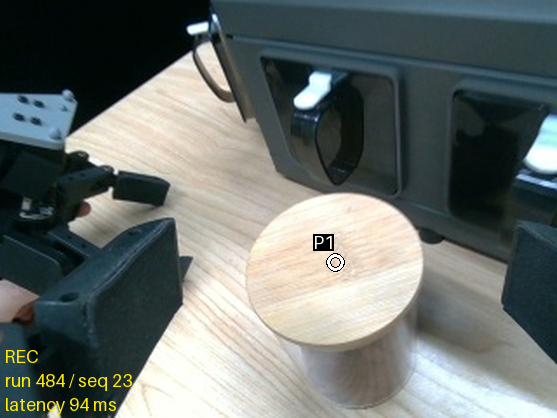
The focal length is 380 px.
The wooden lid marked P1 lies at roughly 141 millimetres from the camera.
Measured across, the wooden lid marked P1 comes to 64 millimetres.
